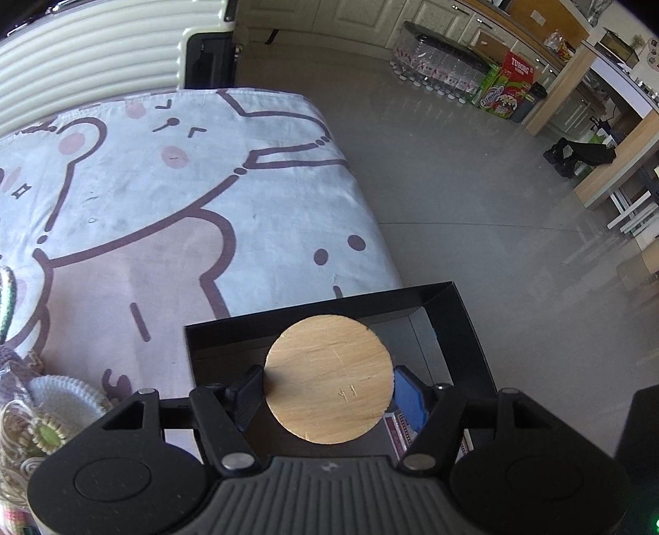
the point at (307, 247) distance from viewpoint ... 0.278 metres
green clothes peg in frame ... no
open black box pixel ... (466, 317)
direct distance the point at (96, 115)–the round wooden disc located at (328, 379) ... 0.458 metres
